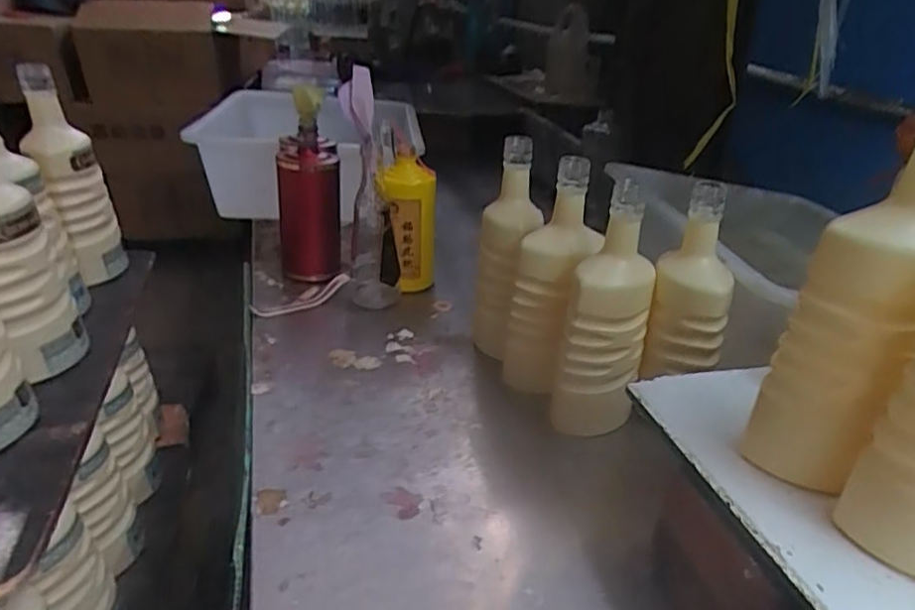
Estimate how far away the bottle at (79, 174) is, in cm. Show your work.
Opposite edges: (16, 64), (119, 276)
Actual span ≈ 25.9 cm
Span in pixels = √((119 − 16)² + (276 − 64)²) = 236 px
Focal length ≈ 630 px
Depth = focal length × actual span ÷ span in pixels = 630 × 25.9 ÷ 236 = 69.1 cm
